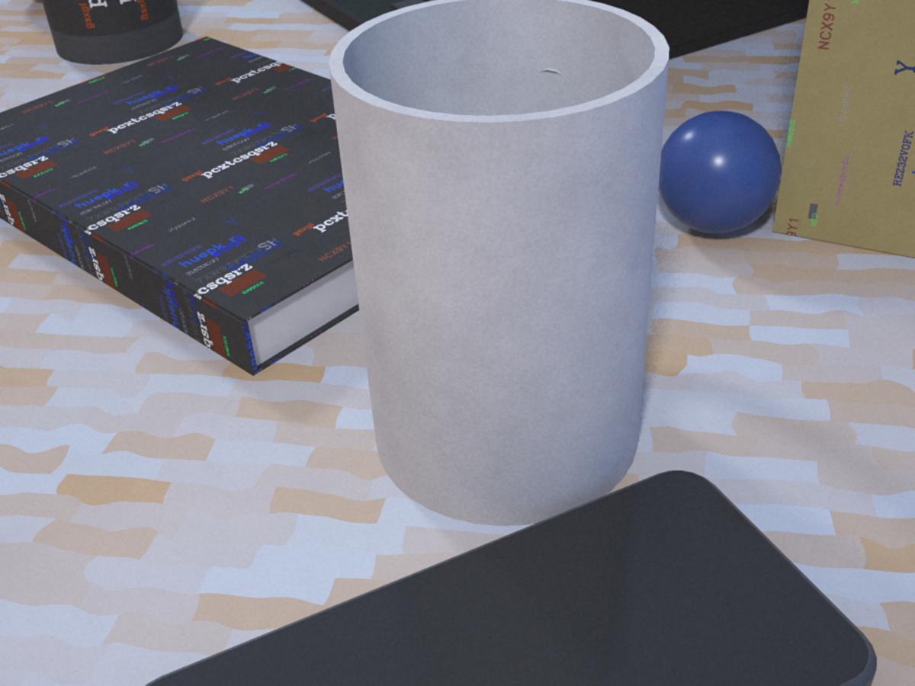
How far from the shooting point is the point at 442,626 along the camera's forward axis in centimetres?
23.1

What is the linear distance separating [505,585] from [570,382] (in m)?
0.049

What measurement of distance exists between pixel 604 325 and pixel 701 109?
0.254 m

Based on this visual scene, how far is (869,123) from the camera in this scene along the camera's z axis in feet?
1.102

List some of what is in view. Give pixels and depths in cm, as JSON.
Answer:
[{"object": "mug", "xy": [502, 245], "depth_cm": 21.5}]

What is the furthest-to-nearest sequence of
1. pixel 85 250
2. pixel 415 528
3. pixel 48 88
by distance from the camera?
pixel 48 88 → pixel 85 250 → pixel 415 528

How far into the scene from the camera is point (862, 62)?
32.6cm

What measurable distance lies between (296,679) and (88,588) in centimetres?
6.7

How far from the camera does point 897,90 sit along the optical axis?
0.326m

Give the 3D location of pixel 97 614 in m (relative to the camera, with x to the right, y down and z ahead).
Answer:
(-0.086, 0.065, 0.248)

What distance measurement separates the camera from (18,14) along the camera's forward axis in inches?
23.70

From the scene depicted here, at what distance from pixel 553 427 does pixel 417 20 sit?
0.342 ft

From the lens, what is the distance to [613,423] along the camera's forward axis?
0.848 feet

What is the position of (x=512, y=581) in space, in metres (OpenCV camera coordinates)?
(0.013, 0.055, 0.240)

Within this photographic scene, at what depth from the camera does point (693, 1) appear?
1.581 ft

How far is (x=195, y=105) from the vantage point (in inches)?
17.13

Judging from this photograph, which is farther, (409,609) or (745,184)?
(745,184)
